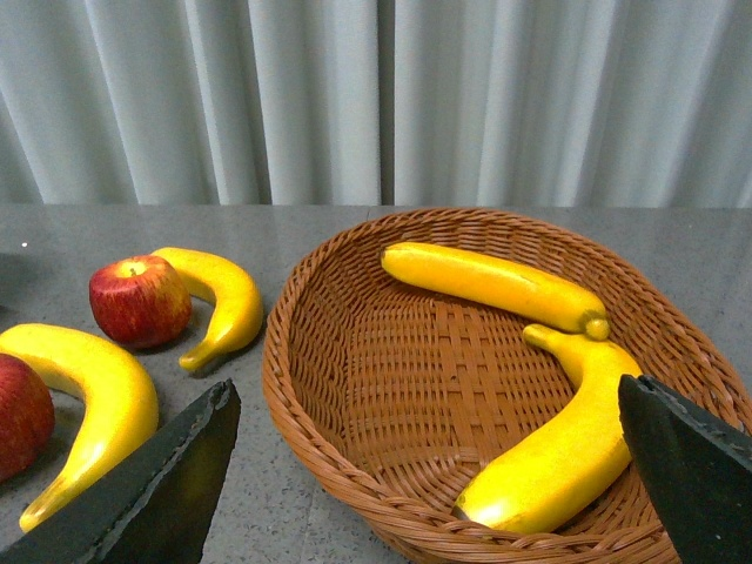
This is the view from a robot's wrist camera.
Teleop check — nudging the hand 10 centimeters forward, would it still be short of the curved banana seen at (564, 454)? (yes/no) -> No
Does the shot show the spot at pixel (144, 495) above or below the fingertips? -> Below
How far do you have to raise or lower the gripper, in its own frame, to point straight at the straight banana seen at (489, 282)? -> Down by 4.5 inches
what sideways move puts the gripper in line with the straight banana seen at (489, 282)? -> Right by 3.2 inches
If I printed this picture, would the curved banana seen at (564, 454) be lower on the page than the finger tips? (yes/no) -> Yes
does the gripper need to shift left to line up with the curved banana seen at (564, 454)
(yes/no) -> No
